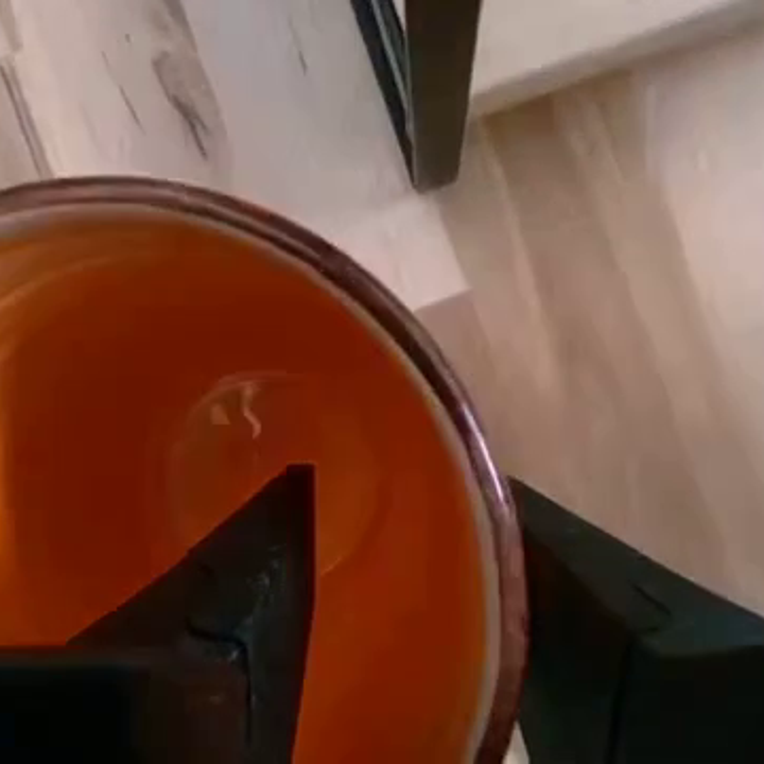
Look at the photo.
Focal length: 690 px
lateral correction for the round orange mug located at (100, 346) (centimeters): left: 5.1
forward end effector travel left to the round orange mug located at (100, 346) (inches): 0.7
